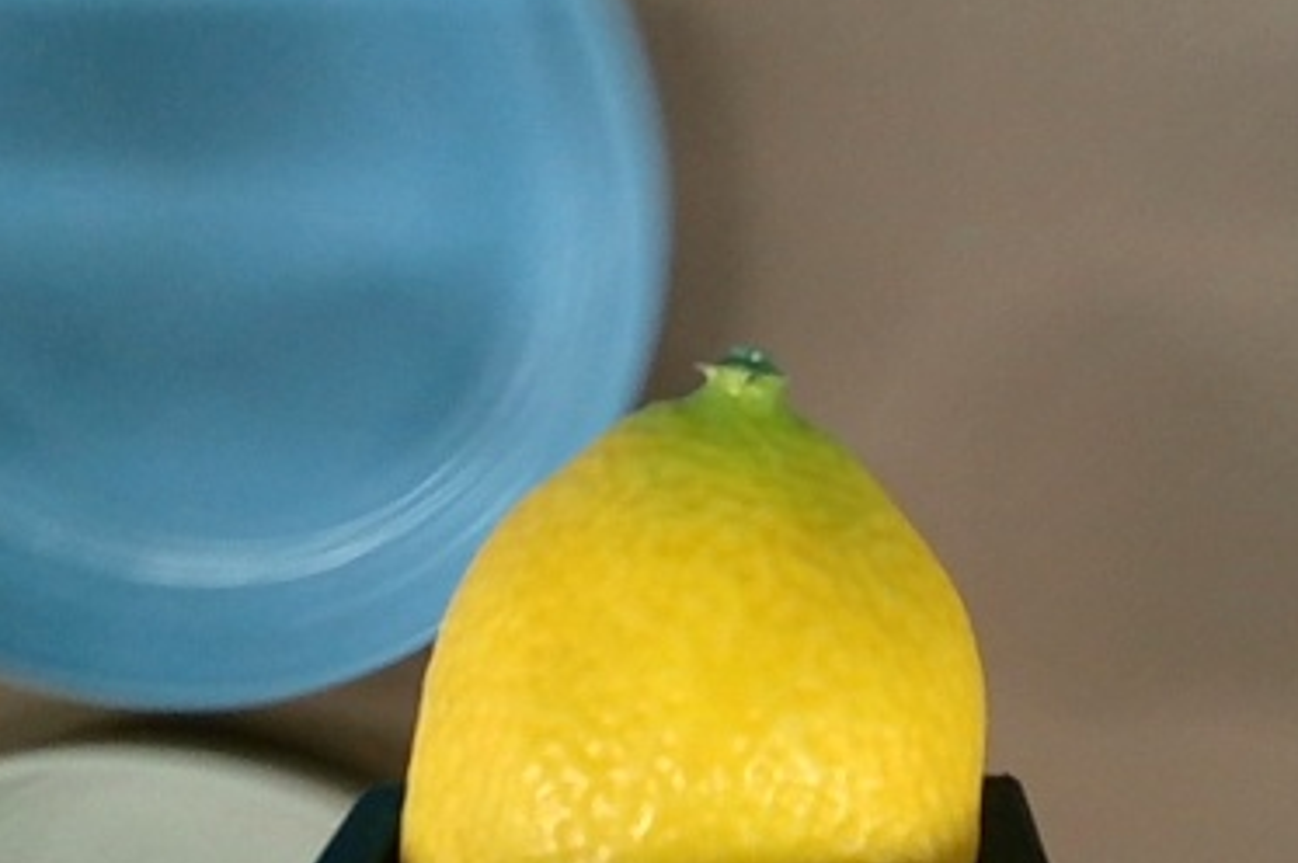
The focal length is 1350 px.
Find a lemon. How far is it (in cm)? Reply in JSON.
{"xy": [690, 822], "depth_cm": 11.7}
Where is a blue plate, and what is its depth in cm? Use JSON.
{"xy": [165, 158], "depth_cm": 24.7}
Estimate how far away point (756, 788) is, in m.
0.118
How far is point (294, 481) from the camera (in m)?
0.265
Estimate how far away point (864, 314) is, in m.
0.253
